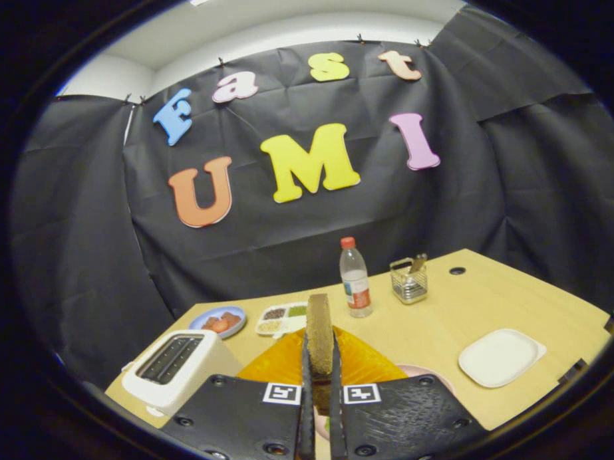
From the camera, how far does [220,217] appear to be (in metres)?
0.843

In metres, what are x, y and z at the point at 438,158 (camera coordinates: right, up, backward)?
(0.578, 0.373, -0.774)

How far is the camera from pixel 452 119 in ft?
2.340

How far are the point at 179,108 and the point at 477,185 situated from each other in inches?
61.48

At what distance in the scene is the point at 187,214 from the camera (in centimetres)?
83.3

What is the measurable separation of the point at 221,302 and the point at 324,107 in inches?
40.66

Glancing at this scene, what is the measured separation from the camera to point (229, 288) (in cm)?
85.9

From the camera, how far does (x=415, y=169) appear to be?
0.792 m

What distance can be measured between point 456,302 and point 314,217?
0.612m

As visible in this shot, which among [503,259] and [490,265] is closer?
[490,265]

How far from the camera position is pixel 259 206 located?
843 mm

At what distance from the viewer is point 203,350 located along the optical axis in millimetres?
226

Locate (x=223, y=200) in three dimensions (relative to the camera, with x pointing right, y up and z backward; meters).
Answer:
(-0.352, 0.140, -0.841)

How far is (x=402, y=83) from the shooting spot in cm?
73.0

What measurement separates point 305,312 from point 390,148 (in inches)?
30.76

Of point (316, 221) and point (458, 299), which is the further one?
point (316, 221)

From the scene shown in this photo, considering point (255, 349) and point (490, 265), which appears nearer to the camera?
point (255, 349)
